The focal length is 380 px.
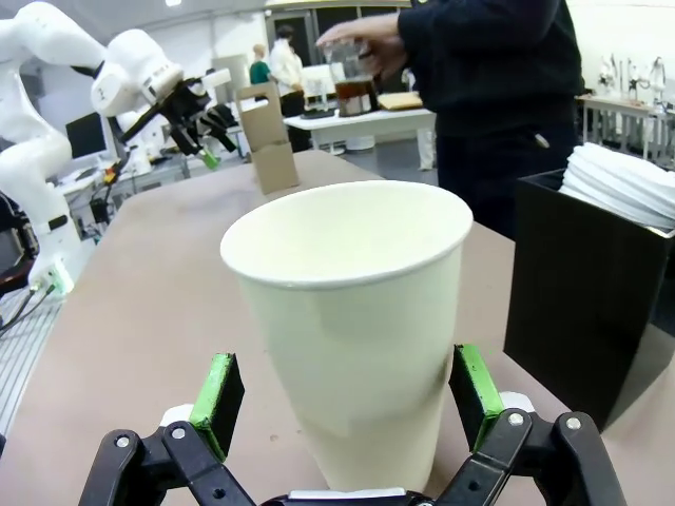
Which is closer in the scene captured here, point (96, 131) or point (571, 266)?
point (571, 266)

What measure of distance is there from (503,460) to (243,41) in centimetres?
722.0

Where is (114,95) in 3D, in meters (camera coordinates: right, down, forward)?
(-0.425, -0.318, 0.598)

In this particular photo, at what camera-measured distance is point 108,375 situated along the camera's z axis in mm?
318

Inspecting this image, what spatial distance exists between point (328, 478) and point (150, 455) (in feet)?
0.385

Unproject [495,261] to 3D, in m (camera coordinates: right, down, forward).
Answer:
(0.177, 0.000, 0.409)

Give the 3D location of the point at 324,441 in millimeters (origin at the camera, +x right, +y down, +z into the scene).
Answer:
(-5, 73, 145)

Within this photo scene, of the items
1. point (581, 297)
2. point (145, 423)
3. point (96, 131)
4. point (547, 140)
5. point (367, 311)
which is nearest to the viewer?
point (367, 311)

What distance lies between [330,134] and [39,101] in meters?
5.644

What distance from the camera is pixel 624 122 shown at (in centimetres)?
389.7

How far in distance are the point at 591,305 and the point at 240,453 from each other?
241 mm

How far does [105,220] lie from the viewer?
215.7 cm

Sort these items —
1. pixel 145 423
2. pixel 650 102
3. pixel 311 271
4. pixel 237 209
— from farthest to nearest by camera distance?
pixel 650 102 → pixel 237 209 → pixel 145 423 → pixel 311 271

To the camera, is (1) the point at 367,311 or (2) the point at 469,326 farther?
(2) the point at 469,326

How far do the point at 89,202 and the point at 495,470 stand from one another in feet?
8.709

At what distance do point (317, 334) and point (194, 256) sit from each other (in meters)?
0.481

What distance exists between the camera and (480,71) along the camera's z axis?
491 millimetres

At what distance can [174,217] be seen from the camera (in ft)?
2.410

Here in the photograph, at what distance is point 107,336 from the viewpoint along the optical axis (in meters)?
0.381

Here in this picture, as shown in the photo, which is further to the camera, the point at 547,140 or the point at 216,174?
the point at 216,174

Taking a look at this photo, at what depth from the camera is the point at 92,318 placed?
42.1 cm

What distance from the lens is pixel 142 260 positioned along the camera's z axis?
0.561 metres

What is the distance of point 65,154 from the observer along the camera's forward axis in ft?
2.640
